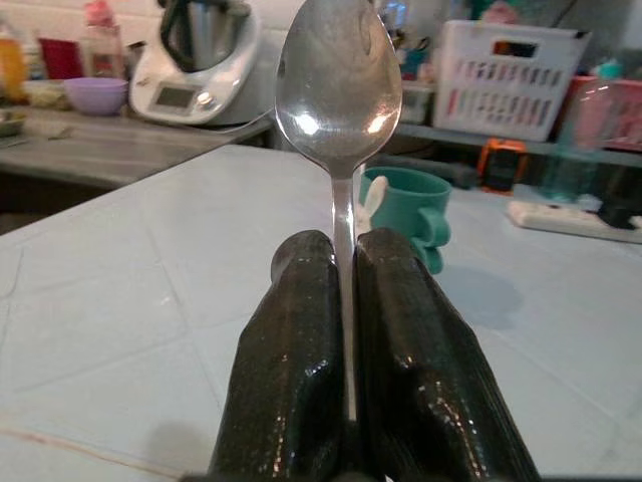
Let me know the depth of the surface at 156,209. 47.8 cm
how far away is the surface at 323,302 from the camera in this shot 6.7 cm
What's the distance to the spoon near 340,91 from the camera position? 12.2 cm
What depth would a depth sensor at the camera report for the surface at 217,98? 91.7 cm
